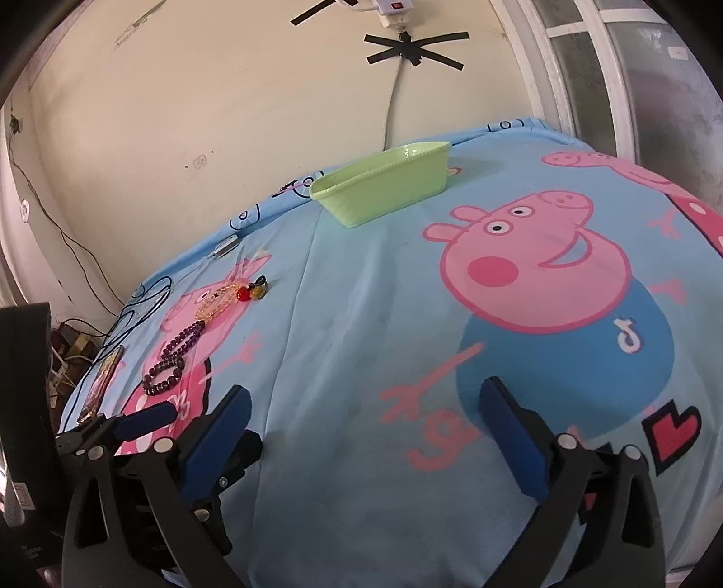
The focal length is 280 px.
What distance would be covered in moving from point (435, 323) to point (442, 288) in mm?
29

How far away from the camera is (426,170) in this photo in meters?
0.265

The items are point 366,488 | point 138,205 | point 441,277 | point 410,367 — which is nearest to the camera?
point 366,488

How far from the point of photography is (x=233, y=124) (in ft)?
1.439

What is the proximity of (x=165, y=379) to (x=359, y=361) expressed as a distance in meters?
0.211

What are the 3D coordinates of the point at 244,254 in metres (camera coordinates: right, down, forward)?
(-0.195, -0.089, 0.419)

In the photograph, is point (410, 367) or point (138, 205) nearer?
point (410, 367)

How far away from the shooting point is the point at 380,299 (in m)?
0.184

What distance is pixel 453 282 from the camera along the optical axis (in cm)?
16.8

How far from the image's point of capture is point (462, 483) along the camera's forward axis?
86 mm

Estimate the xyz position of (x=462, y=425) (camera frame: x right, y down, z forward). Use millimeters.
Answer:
(42, 49, 104)

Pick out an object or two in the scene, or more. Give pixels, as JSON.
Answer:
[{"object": "bracelets", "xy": [165, 377]}]

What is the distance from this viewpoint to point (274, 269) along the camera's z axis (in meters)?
0.301

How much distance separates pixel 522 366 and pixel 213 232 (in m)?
0.659

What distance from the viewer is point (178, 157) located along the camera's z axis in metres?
0.457

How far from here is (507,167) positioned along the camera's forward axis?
0.288 meters

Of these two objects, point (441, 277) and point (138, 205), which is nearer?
point (441, 277)

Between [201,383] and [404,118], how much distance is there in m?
0.563
